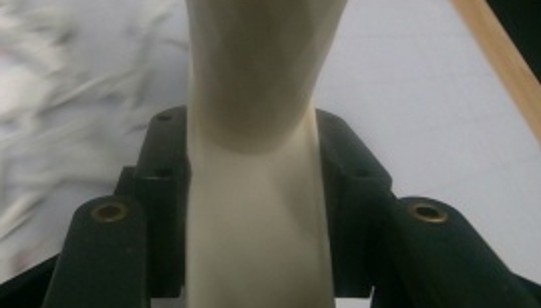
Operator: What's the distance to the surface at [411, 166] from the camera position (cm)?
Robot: 22.4 centimeters
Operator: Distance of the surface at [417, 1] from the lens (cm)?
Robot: 30.4 centimeters
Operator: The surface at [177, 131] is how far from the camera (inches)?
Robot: 3.7 inches
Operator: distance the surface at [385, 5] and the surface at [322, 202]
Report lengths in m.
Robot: 0.226 meters
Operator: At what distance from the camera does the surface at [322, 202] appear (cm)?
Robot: 8.7 centimeters
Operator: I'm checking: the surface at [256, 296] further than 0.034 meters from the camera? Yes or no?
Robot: yes
